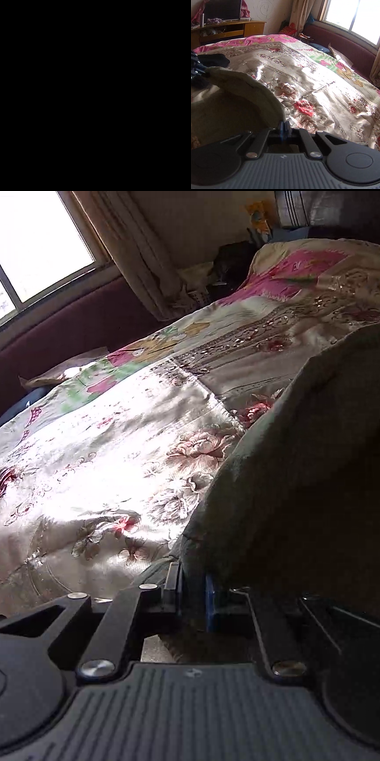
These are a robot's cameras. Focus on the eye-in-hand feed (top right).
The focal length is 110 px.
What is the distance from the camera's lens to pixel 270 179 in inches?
1.50

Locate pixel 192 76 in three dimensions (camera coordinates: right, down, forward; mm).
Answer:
(-274, -57, 228)

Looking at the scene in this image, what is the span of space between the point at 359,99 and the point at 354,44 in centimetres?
161.0

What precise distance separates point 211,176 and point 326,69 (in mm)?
849

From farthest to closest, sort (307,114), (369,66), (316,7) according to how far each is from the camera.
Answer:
(316,7), (369,66), (307,114)

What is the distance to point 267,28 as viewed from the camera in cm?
207.9

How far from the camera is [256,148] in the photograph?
0.196 ft

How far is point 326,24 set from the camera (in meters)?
1.83

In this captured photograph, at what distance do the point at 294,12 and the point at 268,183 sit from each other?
267.5 cm

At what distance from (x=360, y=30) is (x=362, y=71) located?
0.92 meters

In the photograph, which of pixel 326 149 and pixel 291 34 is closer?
pixel 326 149

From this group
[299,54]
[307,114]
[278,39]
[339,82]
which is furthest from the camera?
[278,39]

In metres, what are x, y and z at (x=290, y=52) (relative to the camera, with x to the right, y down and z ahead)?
(0.041, -0.338, 0.830)

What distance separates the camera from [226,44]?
79.2 cm

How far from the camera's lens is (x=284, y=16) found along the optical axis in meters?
2.14

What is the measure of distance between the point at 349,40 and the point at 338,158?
2213 mm

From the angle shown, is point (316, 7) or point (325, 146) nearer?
point (325, 146)

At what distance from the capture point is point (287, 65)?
0.66m

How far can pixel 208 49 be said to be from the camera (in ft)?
2.15

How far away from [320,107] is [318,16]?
2346 millimetres

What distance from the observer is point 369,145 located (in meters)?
0.34

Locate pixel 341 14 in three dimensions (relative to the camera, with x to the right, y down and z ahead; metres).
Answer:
(1.221, -1.736, 1.642)
